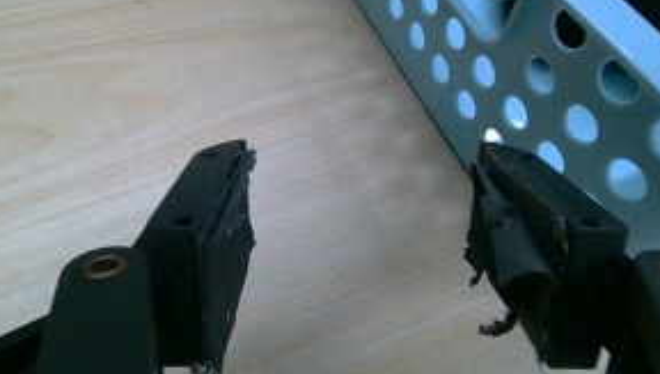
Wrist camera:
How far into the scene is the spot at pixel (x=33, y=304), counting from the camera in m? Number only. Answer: 0.135
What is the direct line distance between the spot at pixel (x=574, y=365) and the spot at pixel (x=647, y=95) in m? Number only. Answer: 0.053
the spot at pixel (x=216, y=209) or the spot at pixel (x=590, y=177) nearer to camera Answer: spot at pixel (x=216, y=209)
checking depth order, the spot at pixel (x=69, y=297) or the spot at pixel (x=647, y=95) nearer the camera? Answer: spot at pixel (x=69, y=297)
